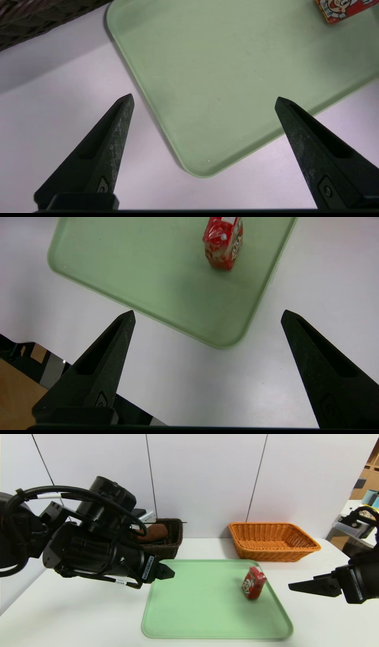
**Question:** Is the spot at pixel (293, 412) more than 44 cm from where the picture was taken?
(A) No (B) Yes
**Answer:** (A) No

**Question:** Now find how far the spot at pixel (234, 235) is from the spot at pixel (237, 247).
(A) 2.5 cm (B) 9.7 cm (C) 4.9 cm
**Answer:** (C) 4.9 cm

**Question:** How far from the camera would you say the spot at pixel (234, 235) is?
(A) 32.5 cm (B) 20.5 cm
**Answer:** (B) 20.5 cm

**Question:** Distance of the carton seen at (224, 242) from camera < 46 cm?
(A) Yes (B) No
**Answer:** (A) Yes

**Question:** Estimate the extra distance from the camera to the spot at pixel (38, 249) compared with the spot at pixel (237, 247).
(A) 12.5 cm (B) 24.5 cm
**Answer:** (A) 12.5 cm

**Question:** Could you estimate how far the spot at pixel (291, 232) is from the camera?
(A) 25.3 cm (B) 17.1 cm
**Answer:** (A) 25.3 cm

